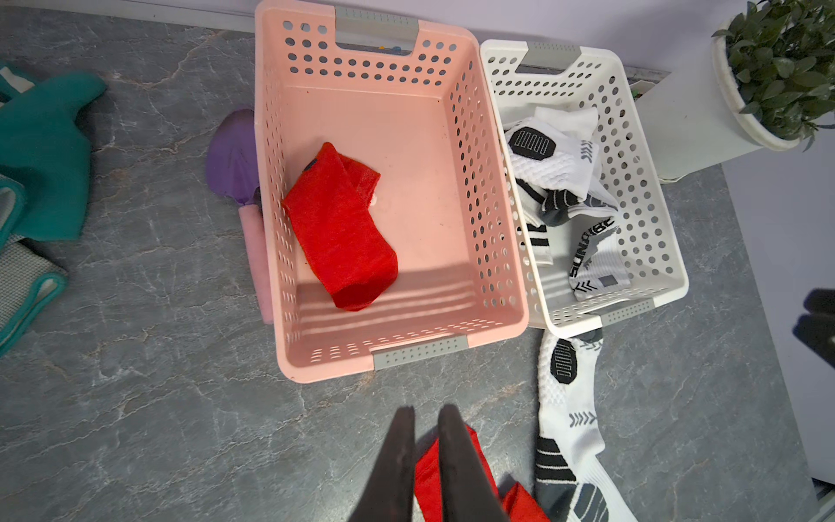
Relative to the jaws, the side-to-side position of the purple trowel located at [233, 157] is 17.6 centimetres left.
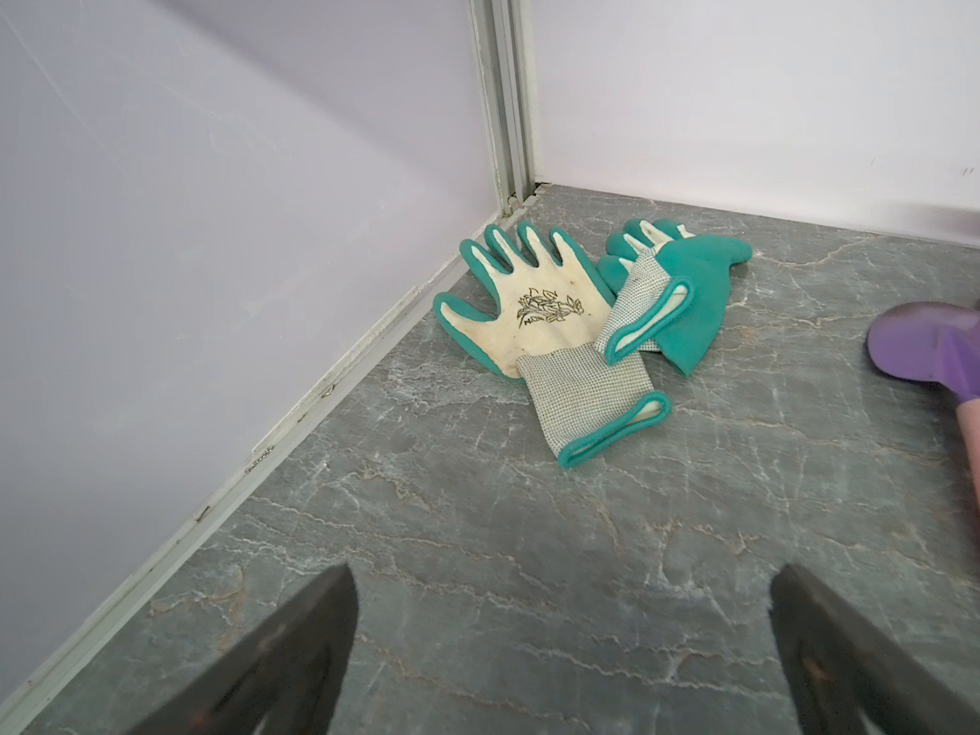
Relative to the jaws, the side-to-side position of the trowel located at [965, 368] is 20.8 centimetres right.
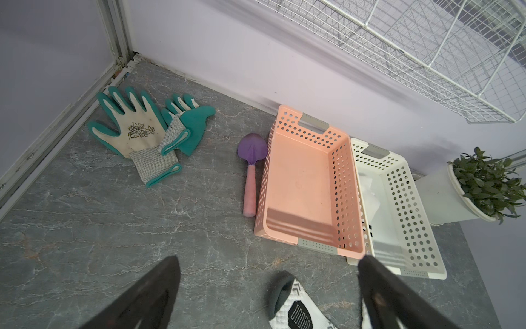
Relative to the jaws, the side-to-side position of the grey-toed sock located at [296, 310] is 5.4 centimetres right.
